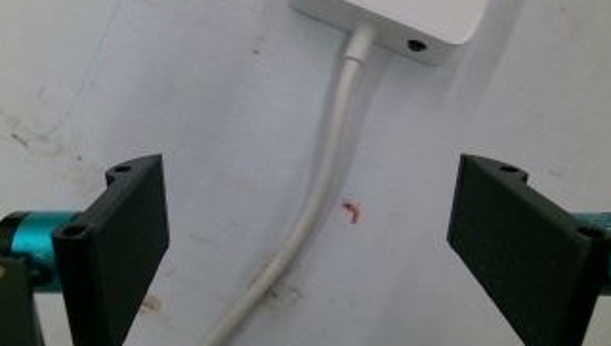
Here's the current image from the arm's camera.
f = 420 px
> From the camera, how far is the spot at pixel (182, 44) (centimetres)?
20.7 centimetres
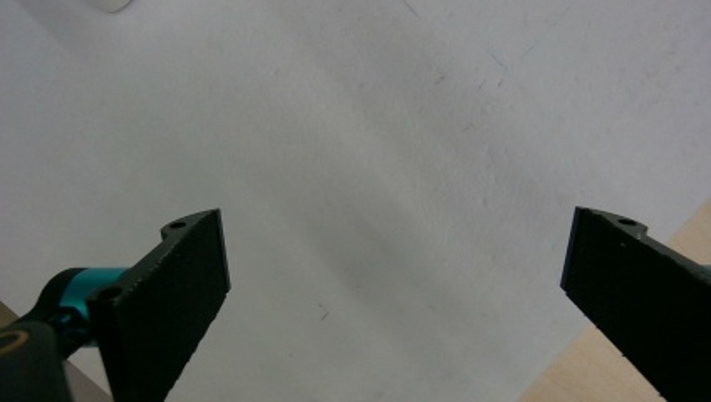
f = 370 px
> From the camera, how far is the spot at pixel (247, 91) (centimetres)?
17.4 centimetres
